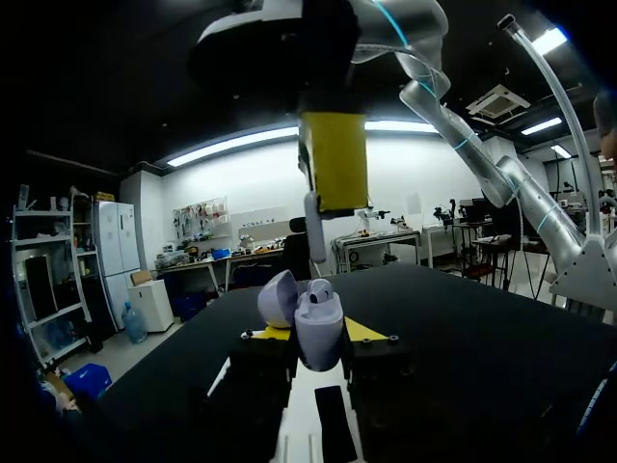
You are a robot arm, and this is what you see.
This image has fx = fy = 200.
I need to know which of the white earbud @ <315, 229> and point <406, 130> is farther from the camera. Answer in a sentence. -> Of the white earbud @ <315, 229> and point <406, 130>, the camera is farther from point <406, 130>.
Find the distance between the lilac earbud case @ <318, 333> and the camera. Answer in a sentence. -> The camera is separated from the lilac earbud case @ <318, 333> by 8.6 cm.
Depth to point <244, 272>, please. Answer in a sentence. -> The depth of point <244, 272> is 243.3 cm.
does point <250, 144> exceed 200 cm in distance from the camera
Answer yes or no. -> yes
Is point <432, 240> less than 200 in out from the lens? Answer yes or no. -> yes
